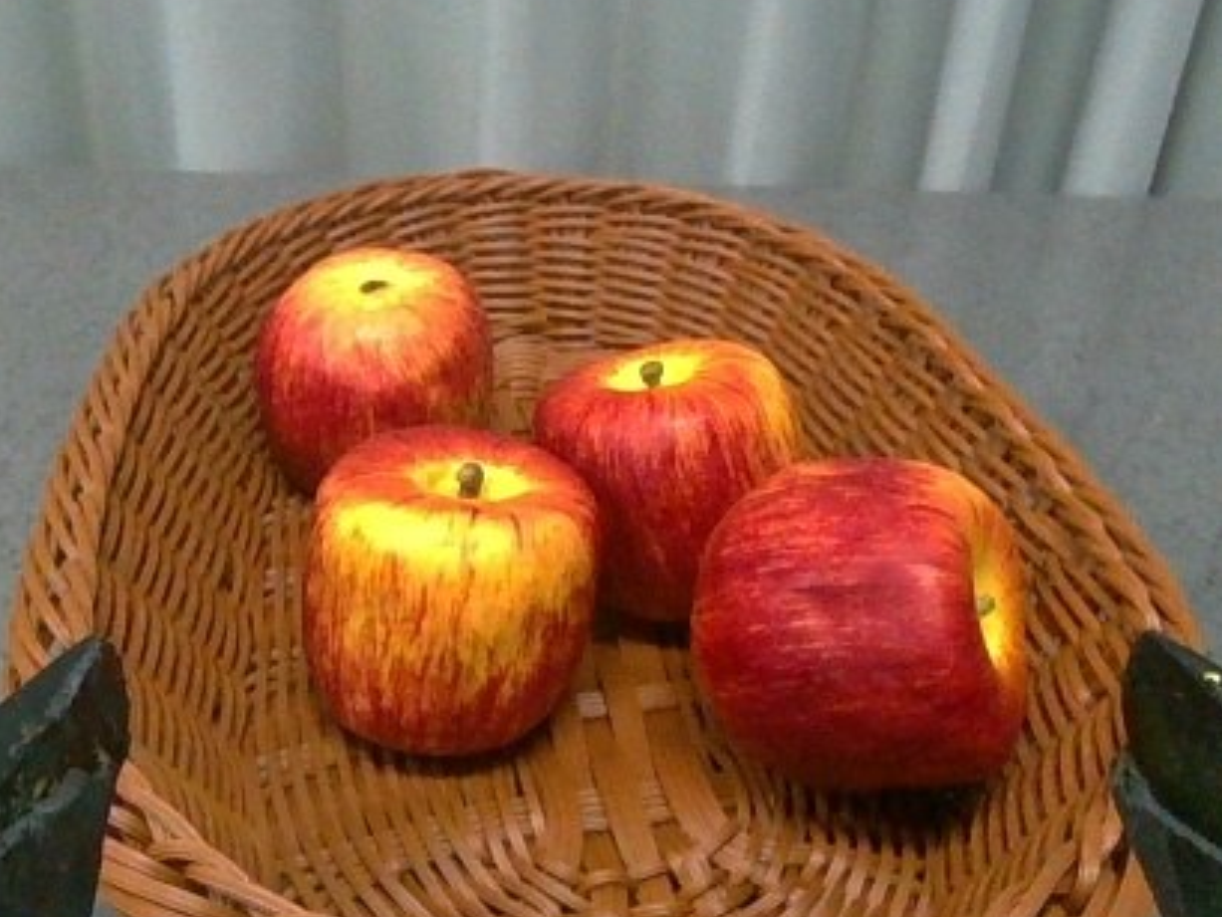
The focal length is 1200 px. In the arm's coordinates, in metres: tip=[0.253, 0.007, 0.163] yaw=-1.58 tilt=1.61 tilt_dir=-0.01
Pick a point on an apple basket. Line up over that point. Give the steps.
Apple basket: pixel (602, 906)
Going straight down, the gripper lands: below the image
Gap right in the image ≈ 0.017 m
Gap up in the image ≈ 0.087 m
Image right, in the arm's axes = (cos(yaw), sin(yaw)) = (cos(-1.58), sin(-1.58)) = (-0.009, -1.000)
Image up, in the arm's axes = (-sin(yaw), cos(yaw)) = (1.000, -0.009)
Move = gap right * image right + gap up * image up = 0.017 * (-0.009, -1.000) + 0.087 * (1.000, -0.009) = (0.087, -0.018) m
New position = tip + move = (0.253, 0.007) + (0.087, -0.018) = (0.340, -0.011) m
Distance to move = sqrt(0.087^2 + (-0.018)^2) = 0.089 m
Lined up before the move (within 0.02 m)? 0.089 >= 0.02, so no
